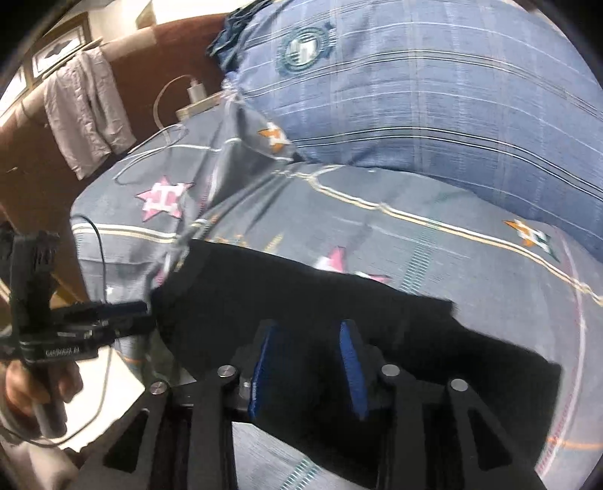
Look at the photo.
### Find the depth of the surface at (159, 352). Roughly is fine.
About 21 centimetres.

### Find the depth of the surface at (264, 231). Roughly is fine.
About 30 centimetres.

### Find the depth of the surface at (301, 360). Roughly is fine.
About 15 centimetres.

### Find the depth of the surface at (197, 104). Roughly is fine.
About 46 centimetres.

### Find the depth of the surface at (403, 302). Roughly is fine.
About 16 centimetres.

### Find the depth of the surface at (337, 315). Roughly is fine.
About 17 centimetres.

